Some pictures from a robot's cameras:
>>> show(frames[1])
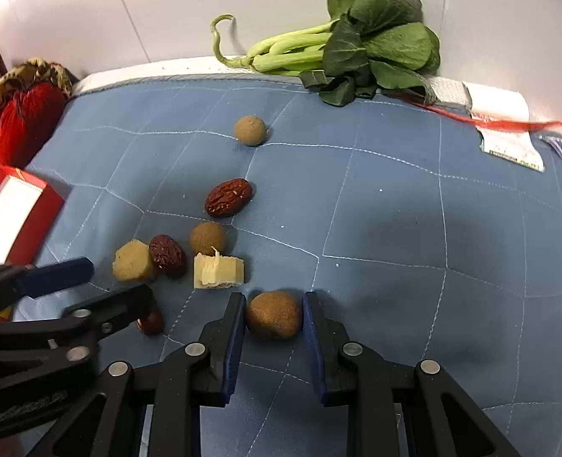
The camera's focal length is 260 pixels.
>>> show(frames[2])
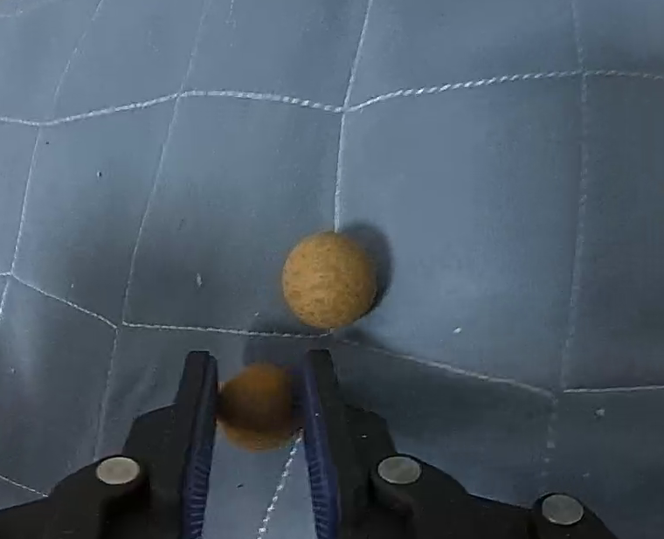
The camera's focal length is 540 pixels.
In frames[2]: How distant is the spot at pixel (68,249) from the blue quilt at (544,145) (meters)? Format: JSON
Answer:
{"estimate_m": 0.157}
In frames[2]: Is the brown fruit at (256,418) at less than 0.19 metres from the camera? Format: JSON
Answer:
{"estimate": true}
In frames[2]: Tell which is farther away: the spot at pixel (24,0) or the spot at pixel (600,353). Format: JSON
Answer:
{"estimate": "spot at pixel (24,0)"}
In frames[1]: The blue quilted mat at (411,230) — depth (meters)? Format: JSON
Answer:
{"estimate_m": 0.133}
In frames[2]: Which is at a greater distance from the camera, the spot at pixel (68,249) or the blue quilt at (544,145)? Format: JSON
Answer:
{"estimate": "spot at pixel (68,249)"}
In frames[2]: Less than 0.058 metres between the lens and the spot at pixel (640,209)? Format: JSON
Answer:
{"estimate": false}
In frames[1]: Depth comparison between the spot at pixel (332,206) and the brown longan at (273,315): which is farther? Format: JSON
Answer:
{"estimate": "spot at pixel (332,206)"}
